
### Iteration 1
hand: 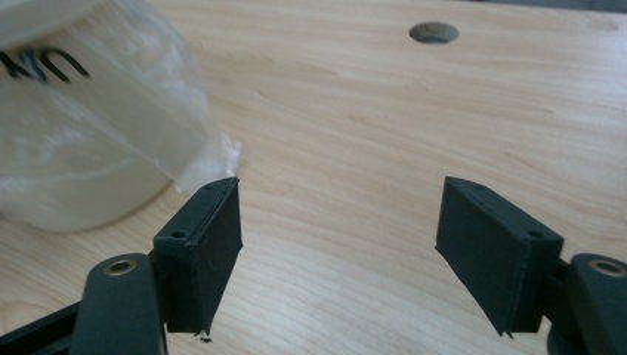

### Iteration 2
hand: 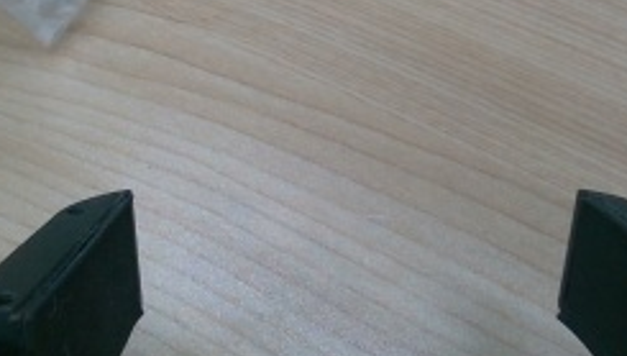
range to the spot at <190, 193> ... 14.2cm
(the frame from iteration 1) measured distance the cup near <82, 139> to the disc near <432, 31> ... 31.8cm
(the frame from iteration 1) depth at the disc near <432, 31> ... 32.5cm
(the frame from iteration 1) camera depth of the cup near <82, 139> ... 16.3cm
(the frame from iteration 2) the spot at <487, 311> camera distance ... 12.5cm
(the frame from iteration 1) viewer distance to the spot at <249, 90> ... 29.7cm
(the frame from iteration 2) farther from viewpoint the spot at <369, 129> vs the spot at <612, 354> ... the spot at <369, 129>
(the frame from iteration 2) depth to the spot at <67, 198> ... 14.2cm
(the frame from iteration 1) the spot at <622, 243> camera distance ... 16.9cm
